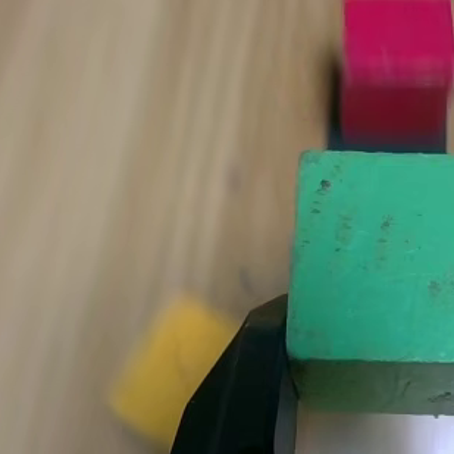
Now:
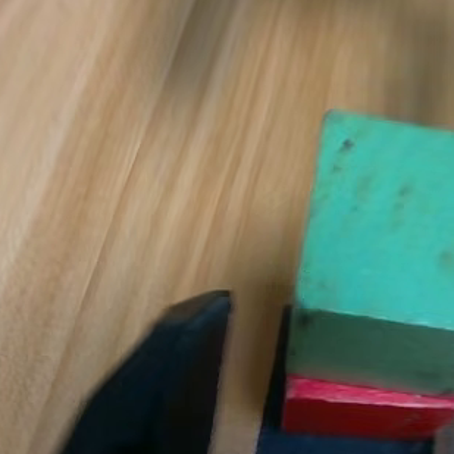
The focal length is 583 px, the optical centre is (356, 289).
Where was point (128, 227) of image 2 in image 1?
[218, 20]
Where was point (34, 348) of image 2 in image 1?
[170, 98]
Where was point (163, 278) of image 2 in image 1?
[248, 50]
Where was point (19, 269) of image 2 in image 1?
[150, 52]
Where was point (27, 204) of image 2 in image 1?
[145, 12]
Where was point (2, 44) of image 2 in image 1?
out of view
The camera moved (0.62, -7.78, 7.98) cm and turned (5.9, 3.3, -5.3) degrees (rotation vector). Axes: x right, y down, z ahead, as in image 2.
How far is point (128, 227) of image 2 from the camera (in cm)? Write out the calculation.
In image 1: (218, 20)
Lens distortion: small
With the camera's turn undone = (218, 20) rotated by (-5.9, -3.3, 5.3) degrees = (211, 74)
Parallax in y = 74 − 227 = -153 px
Pixels from centre = 74 − 289 = -215 px
Depth = (focal length × move down − pixels from centre × move ahead) ÷ parallax = (583 × (-7.78) − (-215) × 7.98) ÷ (-153) = (-4535.74 − (-1715.7)) ÷ (-153) = -2820.04 ÷ (-153) = 18.4 cm
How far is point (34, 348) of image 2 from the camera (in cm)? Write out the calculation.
In image 1: (170, 98)
Lens distortion: small
With the camera's turn undone = (170, 98) rotated by (-5.9, -3.3, 5.3) degrees = (154, 142)
Parallax in y = 142 − 348 = -206 px
Pixels from centre = 142 − 289 = -147 px
Depth = (focal length × move down − pixels from centre × move ahead) ÷ parallax = (583 × (-7.78) − (-147) × 7.98) ÷ (-206) = (-4535.74 − (-1173.06)) ÷ (-206) = -3362.68 ÷ (-206) = 16.3 cm
